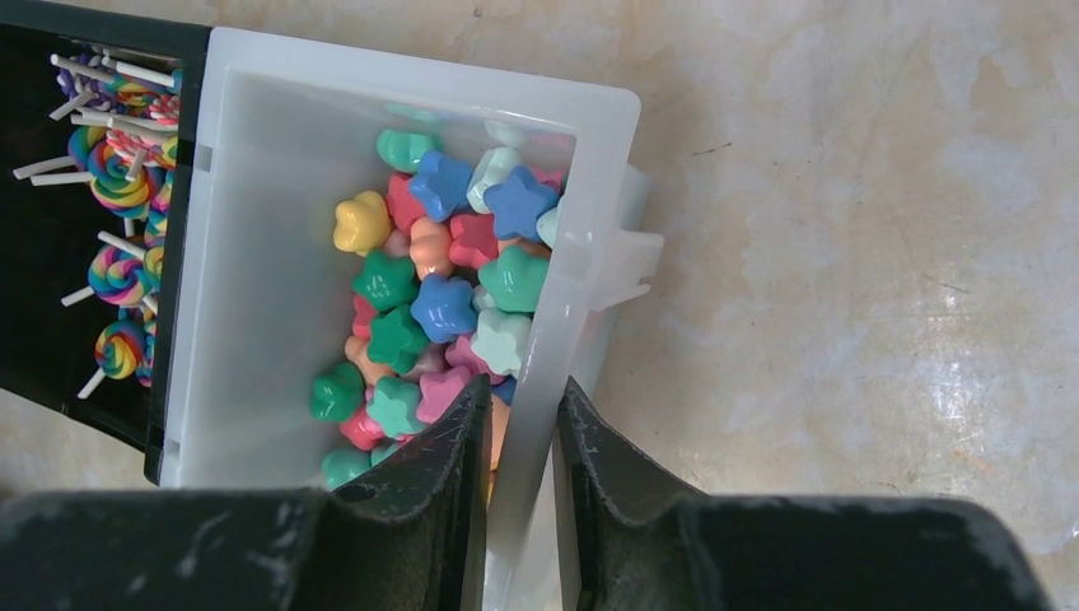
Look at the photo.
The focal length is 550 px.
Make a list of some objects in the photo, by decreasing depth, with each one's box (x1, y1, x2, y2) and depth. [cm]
rainbow swirl lollipop: [88, 246, 151, 308], 23.2 cm
rainbow swirl lollipop: [88, 140, 163, 220], 22.4 cm
black plastic bin: [0, 0, 211, 484], 22.1 cm
rainbow swirl lollipop: [67, 126, 107, 172], 21.8 cm
star-shaped candy: [309, 363, 364, 423], 20.7 cm
star-shaped candy: [352, 249, 417, 312], 19.9 cm
star-shaped candy: [366, 377, 425, 438], 19.7 cm
star-shaped candy: [386, 172, 425, 235], 19.7 cm
star-shaped candy: [366, 306, 429, 374], 19.5 cm
star-shaped candy: [377, 130, 440, 173], 19.3 cm
star-shaped candy: [445, 335, 504, 384], 19.2 cm
star-shaped candy: [416, 367, 471, 424], 19.1 cm
star-shaped candy: [410, 274, 477, 344], 18.6 cm
star-shaped candy: [408, 150, 472, 223], 18.5 cm
star-shaped candy: [449, 214, 499, 270], 18.5 cm
star-shaped candy: [467, 146, 522, 215], 17.7 cm
star-shaped candy: [471, 309, 532, 377], 17.6 cm
star-shaped candy: [485, 165, 559, 242], 17.1 cm
star-shaped candy: [478, 246, 548, 313], 17.1 cm

